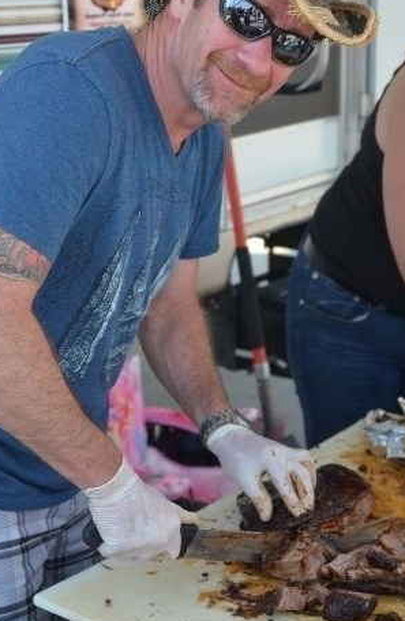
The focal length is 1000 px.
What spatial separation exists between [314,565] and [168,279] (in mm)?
845

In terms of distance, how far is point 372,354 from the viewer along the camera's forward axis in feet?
9.76

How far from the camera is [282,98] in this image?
5.60 meters

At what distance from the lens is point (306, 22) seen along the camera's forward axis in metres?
1.82

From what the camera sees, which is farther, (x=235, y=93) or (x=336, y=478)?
(x=336, y=478)

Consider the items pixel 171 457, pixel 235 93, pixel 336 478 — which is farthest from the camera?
pixel 171 457

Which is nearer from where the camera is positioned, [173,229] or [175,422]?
[173,229]

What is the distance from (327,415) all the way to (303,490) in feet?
3.18

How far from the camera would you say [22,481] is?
2041 millimetres

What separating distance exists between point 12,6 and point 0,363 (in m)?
2.35

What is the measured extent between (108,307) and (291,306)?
4.24ft

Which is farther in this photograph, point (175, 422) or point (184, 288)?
point (175, 422)

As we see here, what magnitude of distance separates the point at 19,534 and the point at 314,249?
1.42m

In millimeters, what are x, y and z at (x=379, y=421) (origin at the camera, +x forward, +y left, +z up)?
(2564, -453, -282)

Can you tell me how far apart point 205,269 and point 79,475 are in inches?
131

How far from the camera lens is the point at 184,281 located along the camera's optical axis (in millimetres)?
2505

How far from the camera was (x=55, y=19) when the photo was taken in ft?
12.7

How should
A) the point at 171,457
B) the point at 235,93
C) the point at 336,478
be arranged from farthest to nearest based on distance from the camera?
1. the point at 171,457
2. the point at 336,478
3. the point at 235,93

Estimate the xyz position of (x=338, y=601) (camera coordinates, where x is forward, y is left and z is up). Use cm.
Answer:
(180, -24, -52)

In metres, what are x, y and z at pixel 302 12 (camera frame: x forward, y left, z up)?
(1.74, -0.17, 0.52)

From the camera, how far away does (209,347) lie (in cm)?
252

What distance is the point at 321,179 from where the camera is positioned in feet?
19.6

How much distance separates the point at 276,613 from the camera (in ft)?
5.94
